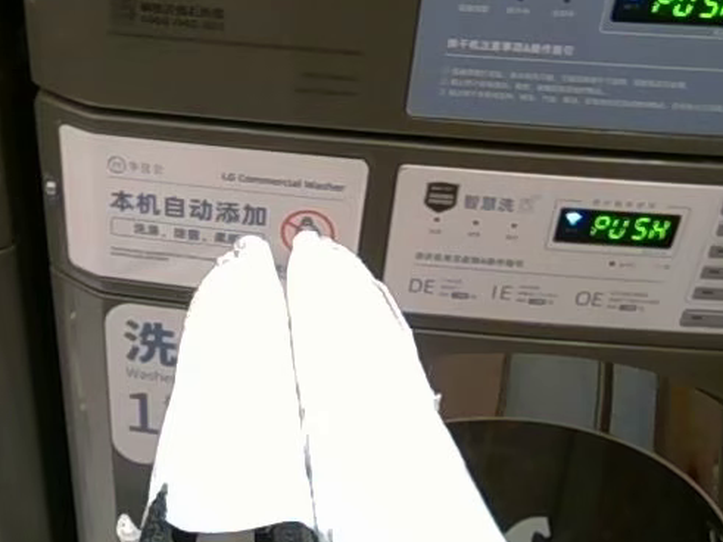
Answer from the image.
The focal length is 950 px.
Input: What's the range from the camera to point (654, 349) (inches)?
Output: 26.3 inches
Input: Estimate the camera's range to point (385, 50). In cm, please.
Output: 54.6 centimeters
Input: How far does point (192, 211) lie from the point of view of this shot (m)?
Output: 0.609 meters
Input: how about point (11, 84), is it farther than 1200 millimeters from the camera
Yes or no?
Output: no
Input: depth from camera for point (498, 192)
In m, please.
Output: 0.594 meters
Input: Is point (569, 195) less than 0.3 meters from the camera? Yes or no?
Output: no
